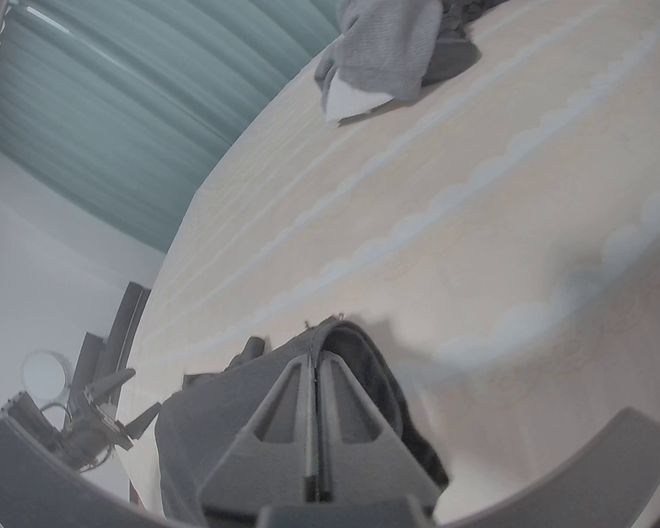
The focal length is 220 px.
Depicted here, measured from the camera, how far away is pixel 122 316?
1.647m

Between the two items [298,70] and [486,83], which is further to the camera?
[298,70]

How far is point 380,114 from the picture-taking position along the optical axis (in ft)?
0.650

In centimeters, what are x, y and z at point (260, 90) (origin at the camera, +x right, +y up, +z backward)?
(-41.3, 105.7, -110.1)

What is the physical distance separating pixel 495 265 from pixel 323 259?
0.113 m

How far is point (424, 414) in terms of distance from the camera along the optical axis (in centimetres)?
8.6

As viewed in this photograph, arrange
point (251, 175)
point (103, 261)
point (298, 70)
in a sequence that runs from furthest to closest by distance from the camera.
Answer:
point (103, 261) → point (298, 70) → point (251, 175)

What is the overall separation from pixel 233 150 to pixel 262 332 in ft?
3.272

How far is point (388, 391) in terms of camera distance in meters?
0.094

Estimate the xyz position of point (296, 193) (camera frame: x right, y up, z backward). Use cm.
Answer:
(-3.8, 8.0, -24.6)

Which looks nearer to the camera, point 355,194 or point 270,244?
point 355,194

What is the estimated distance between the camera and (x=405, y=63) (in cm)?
13.8

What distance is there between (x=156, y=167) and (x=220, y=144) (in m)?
0.615

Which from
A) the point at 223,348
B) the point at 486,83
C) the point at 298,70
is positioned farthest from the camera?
the point at 298,70

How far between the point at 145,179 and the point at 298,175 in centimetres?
199.1

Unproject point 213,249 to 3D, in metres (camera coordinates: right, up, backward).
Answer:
(-0.213, 0.024, -0.381)

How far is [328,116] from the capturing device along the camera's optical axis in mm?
237

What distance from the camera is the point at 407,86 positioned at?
153 millimetres

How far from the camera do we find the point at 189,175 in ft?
4.902

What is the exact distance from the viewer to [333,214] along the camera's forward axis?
185mm

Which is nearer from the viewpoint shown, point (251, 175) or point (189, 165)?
point (251, 175)

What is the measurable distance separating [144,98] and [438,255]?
1.857 metres

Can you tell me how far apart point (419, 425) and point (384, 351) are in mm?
39
